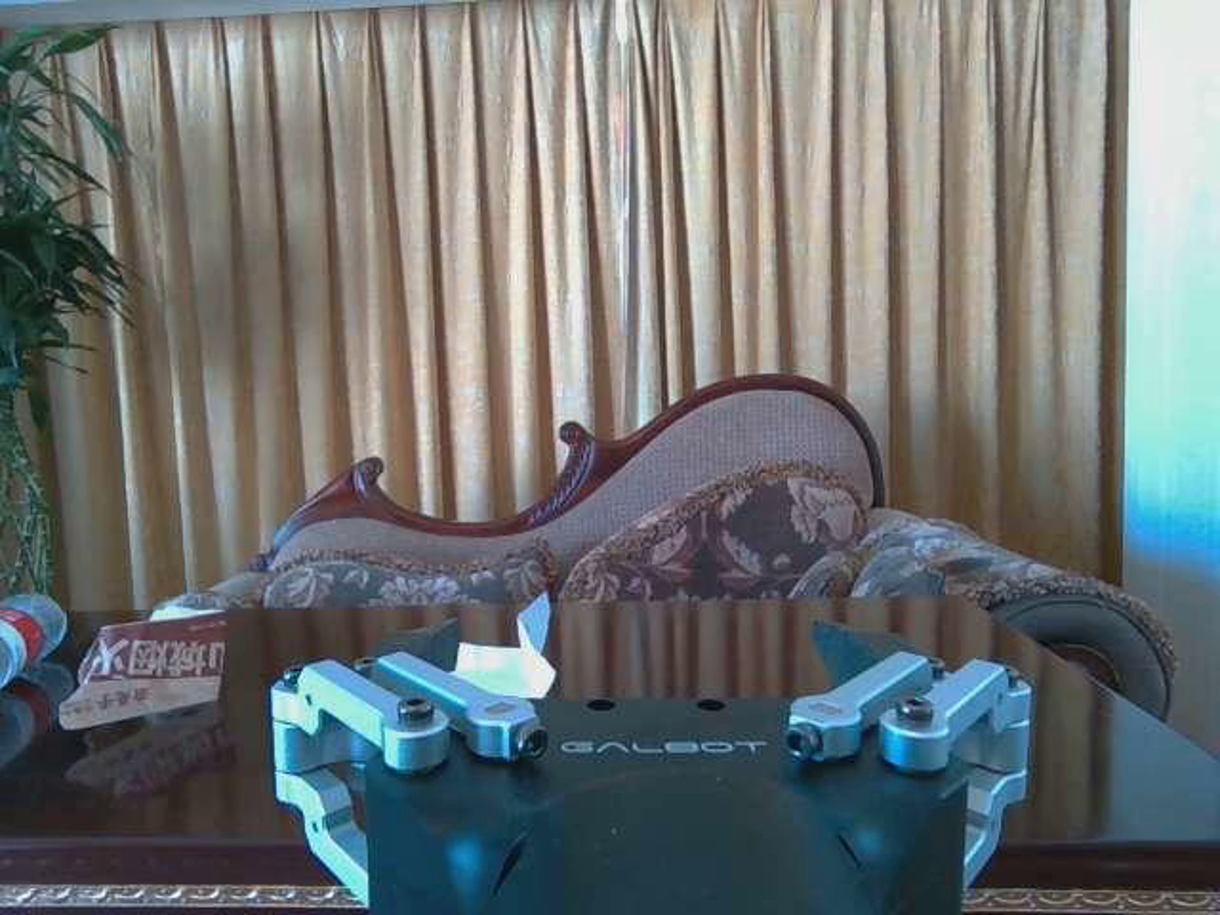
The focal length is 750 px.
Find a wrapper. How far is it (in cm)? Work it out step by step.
Pixel: (143, 660)
Edges: (135, 622), (150, 716)
Apparent size = sqrt((150 - 135)^2 + (716 - 622)^2) = 95 px
True size: about 7.1 cm
Depth = focal length * true size / apparent size = 750 * 7.1 / 95 = 56.1 cm
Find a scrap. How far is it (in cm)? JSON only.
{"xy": [509, 660], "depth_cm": 60.2}
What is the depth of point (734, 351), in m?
2.532
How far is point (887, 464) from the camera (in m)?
2.495
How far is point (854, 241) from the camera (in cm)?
246.3
